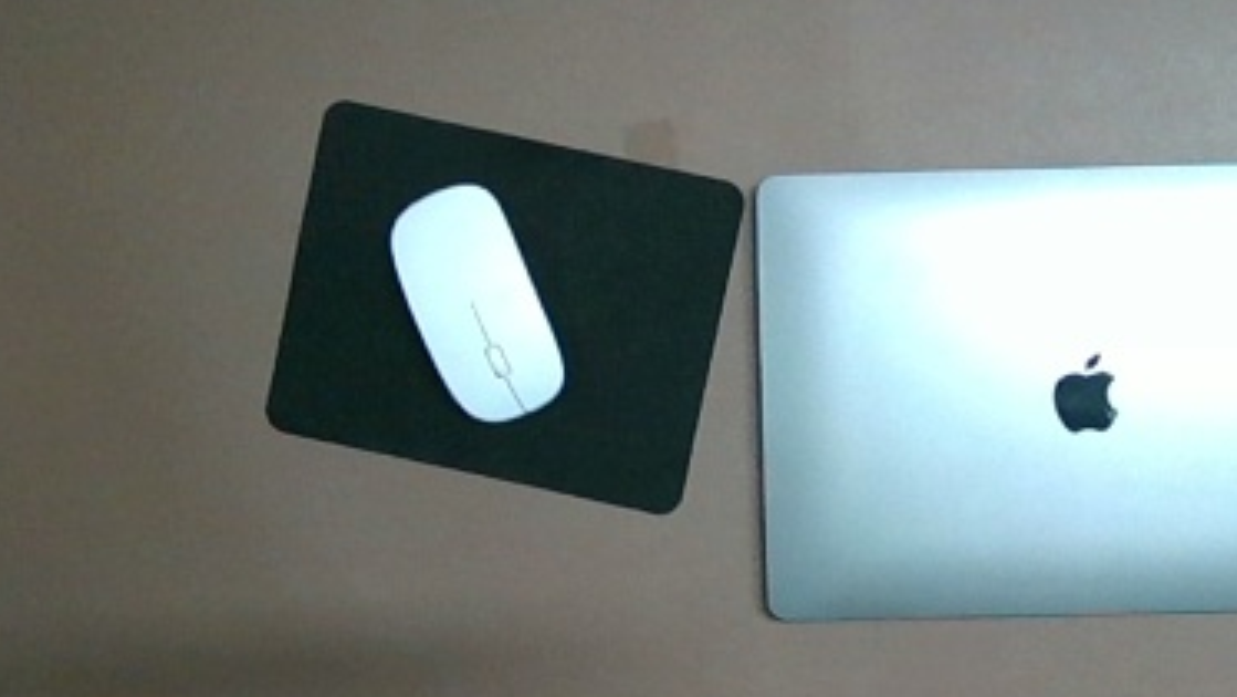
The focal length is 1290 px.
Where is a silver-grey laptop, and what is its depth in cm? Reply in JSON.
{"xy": [1062, 389], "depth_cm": 60.8}
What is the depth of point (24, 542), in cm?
63.0
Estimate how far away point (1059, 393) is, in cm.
60.8
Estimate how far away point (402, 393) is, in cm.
62.0
